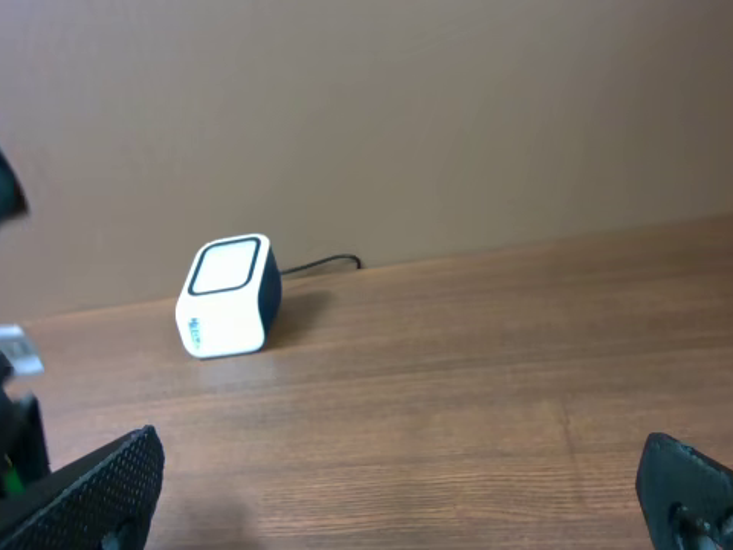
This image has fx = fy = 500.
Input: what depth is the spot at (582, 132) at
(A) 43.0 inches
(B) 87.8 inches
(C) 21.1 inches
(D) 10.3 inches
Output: (C) 21.1 inches
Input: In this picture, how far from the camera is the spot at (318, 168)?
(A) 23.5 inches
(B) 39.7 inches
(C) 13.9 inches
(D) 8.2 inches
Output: (A) 23.5 inches
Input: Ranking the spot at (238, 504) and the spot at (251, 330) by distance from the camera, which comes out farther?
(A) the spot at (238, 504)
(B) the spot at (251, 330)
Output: (B) the spot at (251, 330)
